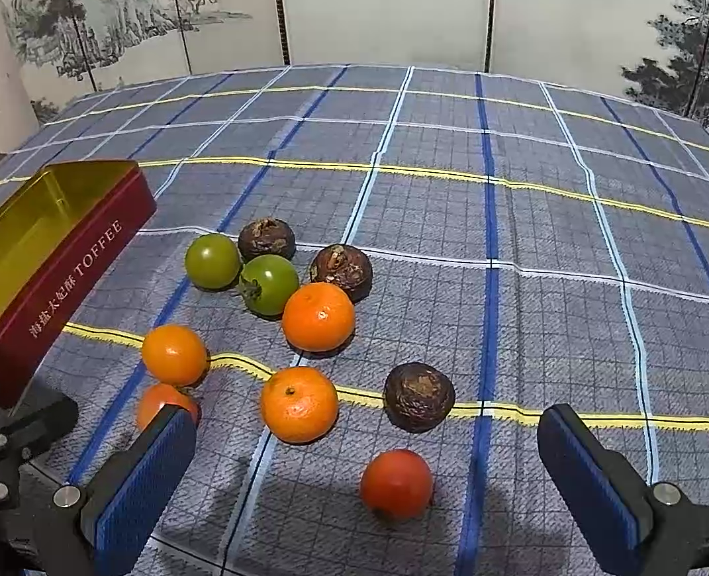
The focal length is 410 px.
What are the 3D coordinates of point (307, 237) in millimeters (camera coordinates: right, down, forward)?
(-35, -38, 302)

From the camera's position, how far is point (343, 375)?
22.0 centimetres

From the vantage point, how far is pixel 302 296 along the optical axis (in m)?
0.219

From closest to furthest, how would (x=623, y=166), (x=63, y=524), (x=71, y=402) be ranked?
1. (x=63, y=524)
2. (x=71, y=402)
3. (x=623, y=166)

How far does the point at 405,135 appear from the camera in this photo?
407 mm

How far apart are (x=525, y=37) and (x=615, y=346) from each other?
0.817 m

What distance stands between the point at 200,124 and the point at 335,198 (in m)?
0.273

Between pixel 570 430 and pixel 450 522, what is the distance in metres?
0.105

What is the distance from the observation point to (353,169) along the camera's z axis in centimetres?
36.1

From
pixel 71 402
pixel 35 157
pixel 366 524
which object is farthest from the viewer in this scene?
pixel 35 157

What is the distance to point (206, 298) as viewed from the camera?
264 mm

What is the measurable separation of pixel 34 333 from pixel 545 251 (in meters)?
0.380

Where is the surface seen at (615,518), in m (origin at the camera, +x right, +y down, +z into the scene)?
(0.051, 0.045, 0.058)

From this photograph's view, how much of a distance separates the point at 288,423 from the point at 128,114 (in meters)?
0.621

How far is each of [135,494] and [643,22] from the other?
1.009 m

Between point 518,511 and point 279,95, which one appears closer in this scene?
point 518,511

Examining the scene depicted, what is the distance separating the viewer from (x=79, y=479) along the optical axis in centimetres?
17.3

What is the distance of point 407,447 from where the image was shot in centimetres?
19.0

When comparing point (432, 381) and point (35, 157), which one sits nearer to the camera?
point (432, 381)

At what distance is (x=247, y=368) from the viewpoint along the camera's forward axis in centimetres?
22.1

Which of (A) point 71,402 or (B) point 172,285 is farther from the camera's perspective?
(B) point 172,285

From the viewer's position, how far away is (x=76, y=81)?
1229mm

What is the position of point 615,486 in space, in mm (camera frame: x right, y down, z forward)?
(53, 41, 63)
